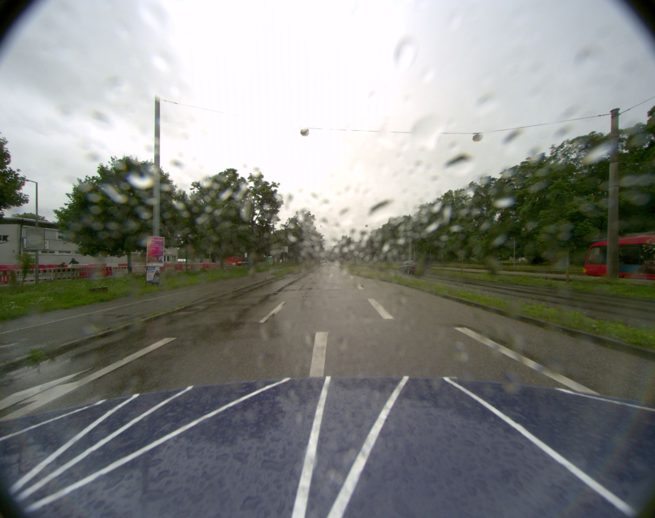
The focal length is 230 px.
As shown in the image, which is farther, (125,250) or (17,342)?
(125,250)

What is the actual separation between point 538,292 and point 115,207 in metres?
29.3

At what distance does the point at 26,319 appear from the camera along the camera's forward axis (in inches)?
257

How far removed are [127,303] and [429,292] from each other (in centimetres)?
1244

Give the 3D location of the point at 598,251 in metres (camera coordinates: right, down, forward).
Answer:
(22.19, -0.86, 18.96)

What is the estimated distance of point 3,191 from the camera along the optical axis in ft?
34.9

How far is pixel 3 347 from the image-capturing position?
453 cm

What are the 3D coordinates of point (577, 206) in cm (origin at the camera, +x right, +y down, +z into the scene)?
(1354, -298, 1251)

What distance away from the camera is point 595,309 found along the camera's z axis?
8.04m

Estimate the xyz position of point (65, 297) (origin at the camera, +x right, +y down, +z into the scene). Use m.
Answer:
(-9.52, 1.28, 8.30)

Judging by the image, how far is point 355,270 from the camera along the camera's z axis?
25.8 metres

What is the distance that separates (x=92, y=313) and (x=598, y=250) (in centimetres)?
3198

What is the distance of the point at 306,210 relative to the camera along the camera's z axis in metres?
44.1

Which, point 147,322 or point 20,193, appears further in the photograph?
point 20,193

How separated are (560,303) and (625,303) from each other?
10.7 ft

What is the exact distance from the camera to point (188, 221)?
2593cm

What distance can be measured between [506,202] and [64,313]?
51235 millimetres

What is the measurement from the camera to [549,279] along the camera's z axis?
16.5 meters

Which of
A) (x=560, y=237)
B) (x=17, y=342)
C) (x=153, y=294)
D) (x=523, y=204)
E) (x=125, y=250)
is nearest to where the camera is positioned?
(x=17, y=342)

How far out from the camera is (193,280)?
16265 mm

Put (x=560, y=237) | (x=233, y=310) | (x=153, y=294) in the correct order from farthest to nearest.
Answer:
1. (x=560, y=237)
2. (x=153, y=294)
3. (x=233, y=310)

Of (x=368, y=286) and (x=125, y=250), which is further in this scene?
(x=125, y=250)

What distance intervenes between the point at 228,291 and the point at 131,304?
4.16 m
